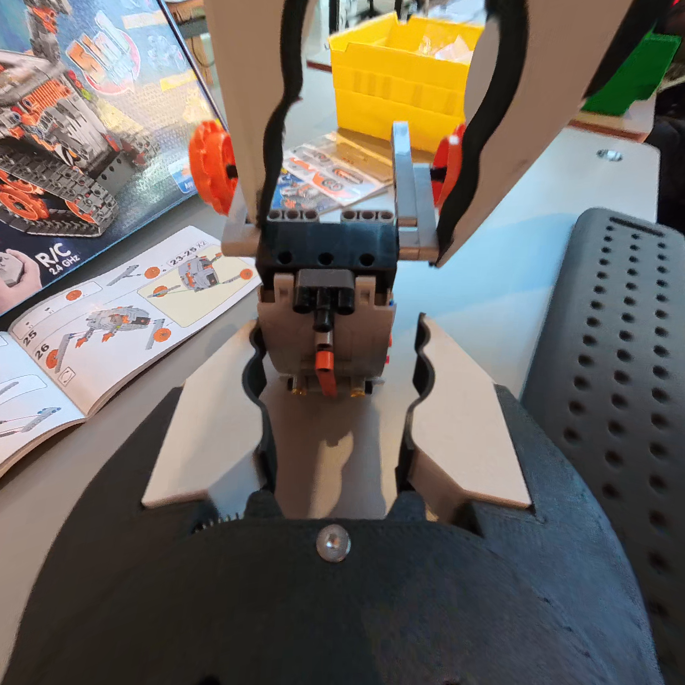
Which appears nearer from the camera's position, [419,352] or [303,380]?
[419,352]

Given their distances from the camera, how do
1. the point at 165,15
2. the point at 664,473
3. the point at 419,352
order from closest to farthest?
1. the point at 419,352
2. the point at 664,473
3. the point at 165,15

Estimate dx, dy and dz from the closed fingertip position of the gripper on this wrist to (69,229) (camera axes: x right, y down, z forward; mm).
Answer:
(-232, -82, 91)

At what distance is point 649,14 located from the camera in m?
0.06

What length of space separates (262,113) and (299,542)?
10.6 centimetres

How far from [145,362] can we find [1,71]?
0.742 ft

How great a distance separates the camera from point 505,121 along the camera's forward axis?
0.08 m

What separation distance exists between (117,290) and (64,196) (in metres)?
0.08

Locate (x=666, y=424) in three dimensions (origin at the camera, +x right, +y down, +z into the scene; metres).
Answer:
(0.209, 0.053, 0.185)

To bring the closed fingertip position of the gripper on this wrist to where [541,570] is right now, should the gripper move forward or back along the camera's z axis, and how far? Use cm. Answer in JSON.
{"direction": "back", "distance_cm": 10.3}

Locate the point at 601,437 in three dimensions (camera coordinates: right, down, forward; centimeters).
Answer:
(16.2, 5.9, 18.0)

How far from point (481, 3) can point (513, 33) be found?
173.4cm

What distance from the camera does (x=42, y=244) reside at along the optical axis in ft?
0.77

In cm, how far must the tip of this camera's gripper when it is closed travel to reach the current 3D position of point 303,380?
4.1

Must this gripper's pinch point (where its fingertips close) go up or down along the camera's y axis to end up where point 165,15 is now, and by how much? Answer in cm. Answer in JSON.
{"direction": "up", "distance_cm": 29.6}

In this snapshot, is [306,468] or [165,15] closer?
[306,468]

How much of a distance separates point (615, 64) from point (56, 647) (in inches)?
6.23

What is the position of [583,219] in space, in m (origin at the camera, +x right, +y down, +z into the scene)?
(0.269, -0.137, 0.321)

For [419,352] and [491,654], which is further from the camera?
[419,352]

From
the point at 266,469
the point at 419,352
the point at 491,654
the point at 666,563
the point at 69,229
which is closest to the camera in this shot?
the point at 491,654

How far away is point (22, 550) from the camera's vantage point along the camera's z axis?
0.519 ft

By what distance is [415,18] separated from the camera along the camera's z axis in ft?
1.54

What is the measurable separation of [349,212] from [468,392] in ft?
0.29

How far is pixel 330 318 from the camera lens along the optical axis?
110 mm

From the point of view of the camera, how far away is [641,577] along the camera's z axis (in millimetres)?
142

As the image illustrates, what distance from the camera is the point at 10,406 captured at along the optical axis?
0.615 feet

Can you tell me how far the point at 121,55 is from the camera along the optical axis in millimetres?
252
